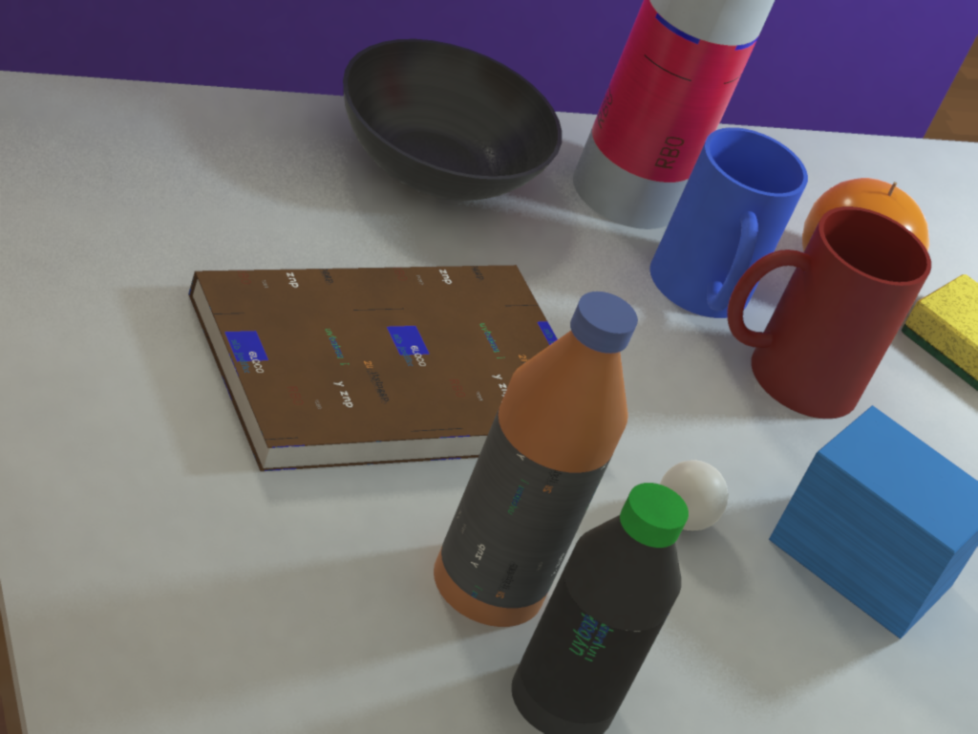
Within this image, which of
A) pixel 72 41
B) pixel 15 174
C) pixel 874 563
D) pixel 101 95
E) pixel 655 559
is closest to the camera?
pixel 655 559

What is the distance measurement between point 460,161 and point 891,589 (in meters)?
0.420

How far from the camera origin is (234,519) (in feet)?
3.789

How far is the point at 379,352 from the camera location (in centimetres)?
126.1

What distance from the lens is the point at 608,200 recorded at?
145.4 centimetres

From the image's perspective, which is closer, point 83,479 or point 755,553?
point 83,479

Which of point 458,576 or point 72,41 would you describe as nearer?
point 458,576

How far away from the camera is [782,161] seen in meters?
1.401

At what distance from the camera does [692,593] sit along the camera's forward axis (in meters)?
1.218

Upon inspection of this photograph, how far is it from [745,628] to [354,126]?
0.412 meters

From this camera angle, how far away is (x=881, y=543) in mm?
1222

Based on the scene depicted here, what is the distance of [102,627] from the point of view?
1.074m

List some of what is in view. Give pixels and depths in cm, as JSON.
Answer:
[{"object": "bowl", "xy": [449, 118], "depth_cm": 147.7}]

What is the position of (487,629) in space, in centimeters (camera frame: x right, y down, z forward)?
(-0.1, 13.7, 115.1)

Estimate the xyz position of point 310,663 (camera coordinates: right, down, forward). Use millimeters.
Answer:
(-89, 148, 1097)

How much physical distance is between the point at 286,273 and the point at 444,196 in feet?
0.489

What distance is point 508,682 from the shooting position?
3.699ft

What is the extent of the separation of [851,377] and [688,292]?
122mm
